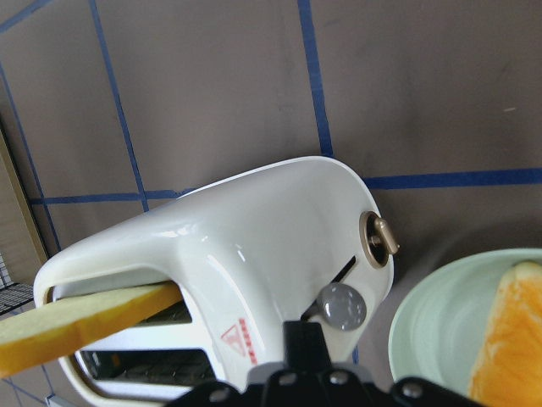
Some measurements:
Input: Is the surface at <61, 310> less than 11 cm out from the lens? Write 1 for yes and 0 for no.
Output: 0
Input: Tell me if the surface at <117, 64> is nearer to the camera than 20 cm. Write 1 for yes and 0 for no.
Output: 0
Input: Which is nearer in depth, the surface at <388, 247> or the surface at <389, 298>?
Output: The surface at <388, 247>
